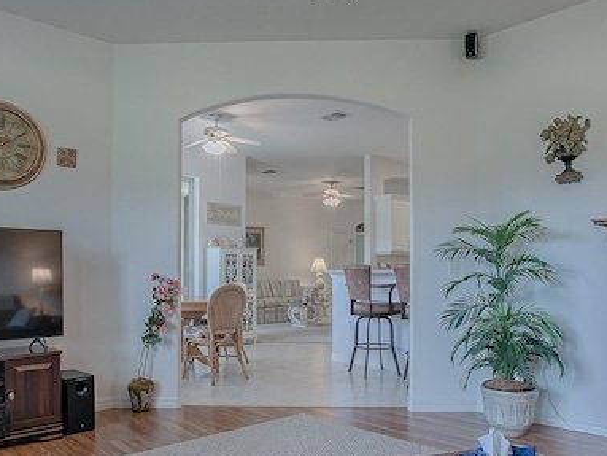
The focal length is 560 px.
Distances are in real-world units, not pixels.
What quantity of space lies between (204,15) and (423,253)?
244 centimetres

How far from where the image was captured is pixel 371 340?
648cm

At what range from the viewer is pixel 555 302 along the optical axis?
13.3ft

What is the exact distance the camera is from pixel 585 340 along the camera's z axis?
12.7 feet

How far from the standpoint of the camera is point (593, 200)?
12.8 ft

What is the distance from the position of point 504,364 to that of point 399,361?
254cm

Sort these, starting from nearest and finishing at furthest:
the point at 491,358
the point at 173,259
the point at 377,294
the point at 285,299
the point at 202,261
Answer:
the point at 491,358 < the point at 173,259 < the point at 377,294 < the point at 202,261 < the point at 285,299

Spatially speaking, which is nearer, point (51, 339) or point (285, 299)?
point (51, 339)

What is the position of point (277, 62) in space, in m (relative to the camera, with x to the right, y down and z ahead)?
(-0.21, -1.33, 4.71)

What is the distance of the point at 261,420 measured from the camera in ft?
13.3

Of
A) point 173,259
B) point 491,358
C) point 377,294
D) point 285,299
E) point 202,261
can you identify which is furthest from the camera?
point 285,299

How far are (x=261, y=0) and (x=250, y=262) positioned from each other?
5895 millimetres

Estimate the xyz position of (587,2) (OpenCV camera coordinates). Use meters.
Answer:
(1.97, -1.55, 4.05)

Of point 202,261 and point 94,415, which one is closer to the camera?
point 94,415

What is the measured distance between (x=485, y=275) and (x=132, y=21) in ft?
10.6

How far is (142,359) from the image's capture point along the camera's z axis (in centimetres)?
452

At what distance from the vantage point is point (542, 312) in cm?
410

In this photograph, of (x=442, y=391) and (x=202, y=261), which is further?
(x=202, y=261)

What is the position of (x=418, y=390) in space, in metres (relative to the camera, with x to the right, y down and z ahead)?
(0.93, 1.32, 4.40)

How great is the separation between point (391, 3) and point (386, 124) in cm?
286

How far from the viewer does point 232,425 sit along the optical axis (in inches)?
155

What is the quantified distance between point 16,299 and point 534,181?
3.77 meters

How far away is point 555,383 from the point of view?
400cm
